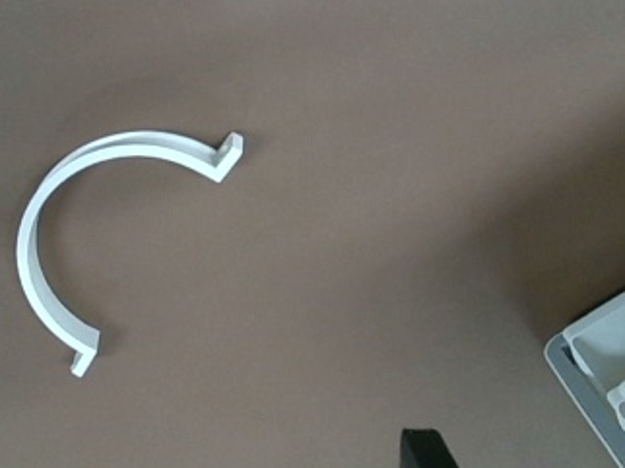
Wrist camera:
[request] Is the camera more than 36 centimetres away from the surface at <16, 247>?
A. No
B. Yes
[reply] B.
